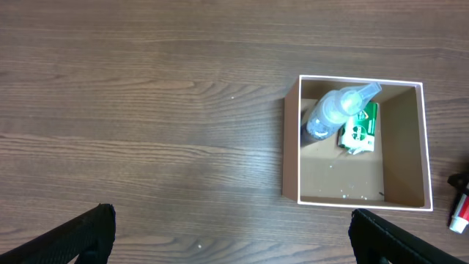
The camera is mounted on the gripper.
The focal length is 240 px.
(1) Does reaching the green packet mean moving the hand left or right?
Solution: Right, that's it.
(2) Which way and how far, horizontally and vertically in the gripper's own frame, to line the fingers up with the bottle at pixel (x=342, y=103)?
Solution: The gripper should go 13.0 cm right and 2.2 cm down.
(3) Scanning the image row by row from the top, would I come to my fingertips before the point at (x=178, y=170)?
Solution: No.
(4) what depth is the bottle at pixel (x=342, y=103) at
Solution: 28.7 cm, roughly.
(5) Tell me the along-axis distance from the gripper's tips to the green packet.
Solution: About 29.9 cm along the axis.
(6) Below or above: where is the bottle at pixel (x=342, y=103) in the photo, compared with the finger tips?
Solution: In the photo, the bottle at pixel (x=342, y=103) is above the finger tips.
